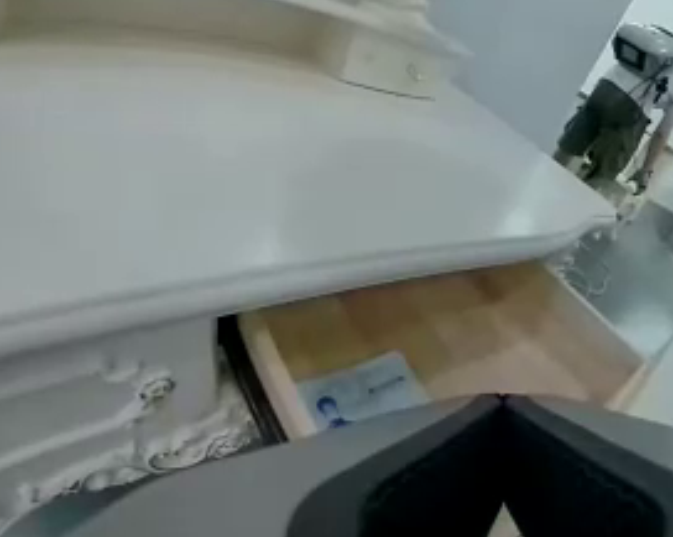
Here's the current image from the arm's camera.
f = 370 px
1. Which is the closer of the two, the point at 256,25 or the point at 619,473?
the point at 619,473
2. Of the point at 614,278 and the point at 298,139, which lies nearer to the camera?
the point at 298,139
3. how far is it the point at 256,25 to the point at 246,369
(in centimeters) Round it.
38 cm
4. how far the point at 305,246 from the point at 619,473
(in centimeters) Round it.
19 cm
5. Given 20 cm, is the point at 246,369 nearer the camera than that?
no
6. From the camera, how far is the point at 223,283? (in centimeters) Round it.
20 cm
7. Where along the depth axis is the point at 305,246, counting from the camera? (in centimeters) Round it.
22 cm
